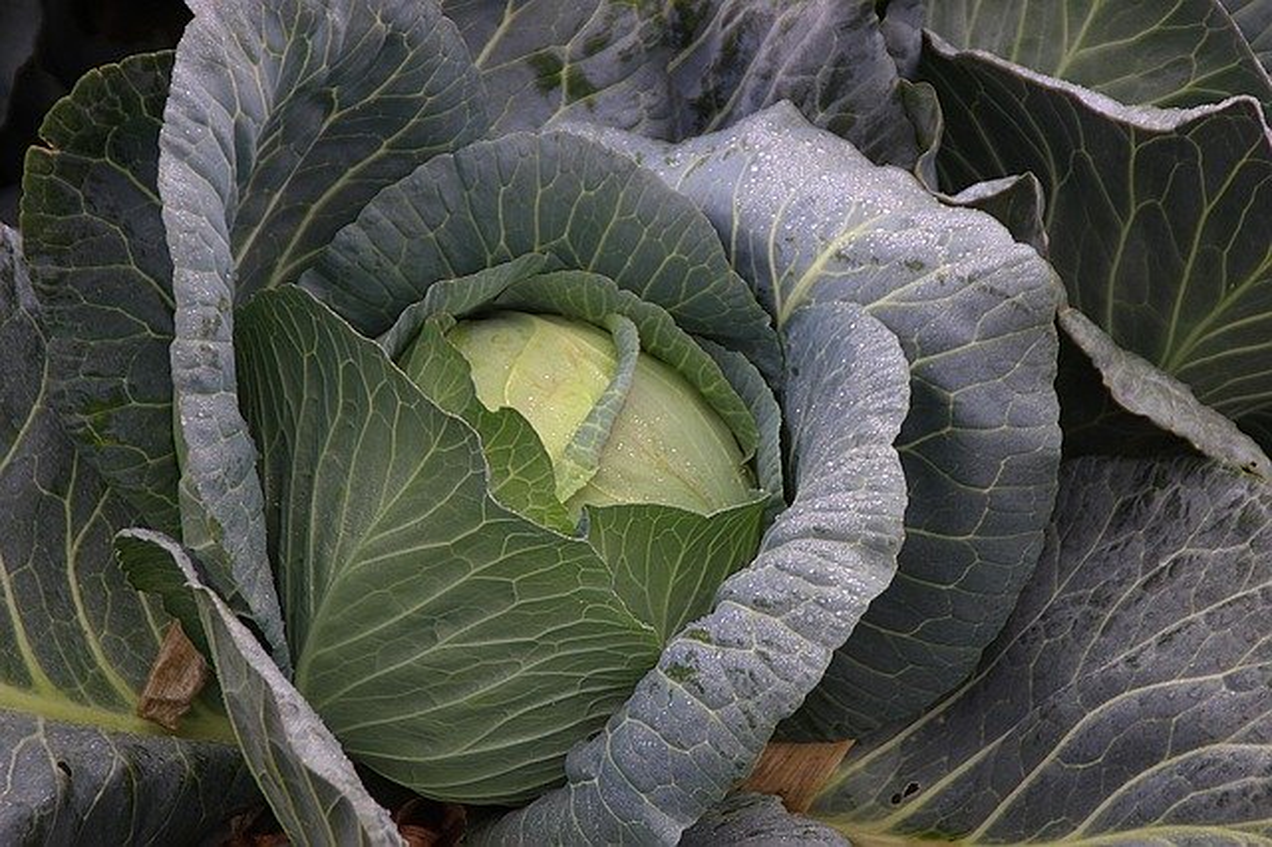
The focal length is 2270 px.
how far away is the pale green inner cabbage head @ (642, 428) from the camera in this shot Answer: 92.9 centimetres
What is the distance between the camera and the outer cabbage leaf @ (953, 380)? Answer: 93.2 centimetres
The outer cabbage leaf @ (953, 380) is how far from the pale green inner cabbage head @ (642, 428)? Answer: 12.9 centimetres
